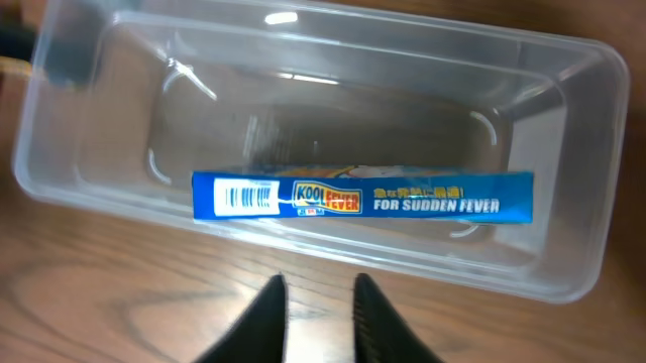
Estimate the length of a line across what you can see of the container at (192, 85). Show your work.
Actual size ≈ 32.2 cm
Opposite edges: (35, 66), (615, 180)
Size in pixels = sqrt((615 - 35)^2 + (180 - 66)^2) = 591 px
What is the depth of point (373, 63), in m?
0.225
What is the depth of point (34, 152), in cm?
19.2
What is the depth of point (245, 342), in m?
0.063
